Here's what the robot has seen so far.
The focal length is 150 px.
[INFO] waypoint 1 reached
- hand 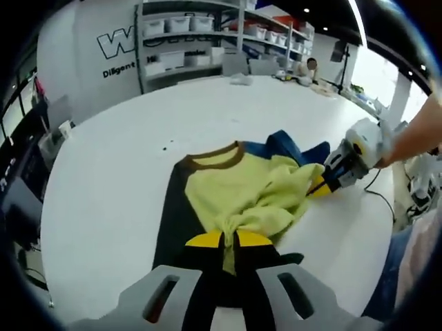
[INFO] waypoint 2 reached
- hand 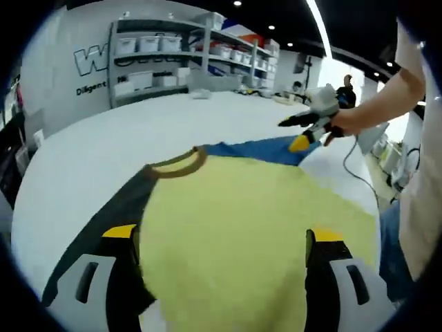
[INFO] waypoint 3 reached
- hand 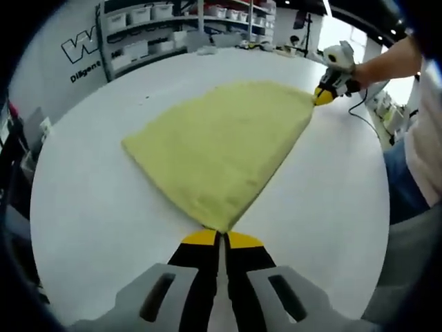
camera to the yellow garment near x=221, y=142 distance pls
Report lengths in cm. 19.8
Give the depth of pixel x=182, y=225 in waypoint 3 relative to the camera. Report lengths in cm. 13.1
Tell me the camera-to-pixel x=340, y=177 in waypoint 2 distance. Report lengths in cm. 29.6
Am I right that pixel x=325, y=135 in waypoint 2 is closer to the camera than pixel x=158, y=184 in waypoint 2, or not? No
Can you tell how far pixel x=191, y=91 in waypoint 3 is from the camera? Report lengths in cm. 31.7
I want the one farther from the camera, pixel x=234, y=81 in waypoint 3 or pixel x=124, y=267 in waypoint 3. pixel x=234, y=81 in waypoint 3
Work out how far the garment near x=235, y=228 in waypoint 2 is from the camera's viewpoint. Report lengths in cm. 17.4
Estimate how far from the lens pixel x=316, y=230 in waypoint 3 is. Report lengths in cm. 12.4
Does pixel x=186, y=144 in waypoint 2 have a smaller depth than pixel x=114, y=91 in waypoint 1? Yes
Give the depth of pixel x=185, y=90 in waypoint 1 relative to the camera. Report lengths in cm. 67.6
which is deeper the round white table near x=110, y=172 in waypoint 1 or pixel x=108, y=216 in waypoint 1 round white table near x=110, y=172 in waypoint 1
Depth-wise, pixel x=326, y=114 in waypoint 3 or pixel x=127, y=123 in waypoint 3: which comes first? pixel x=127, y=123 in waypoint 3
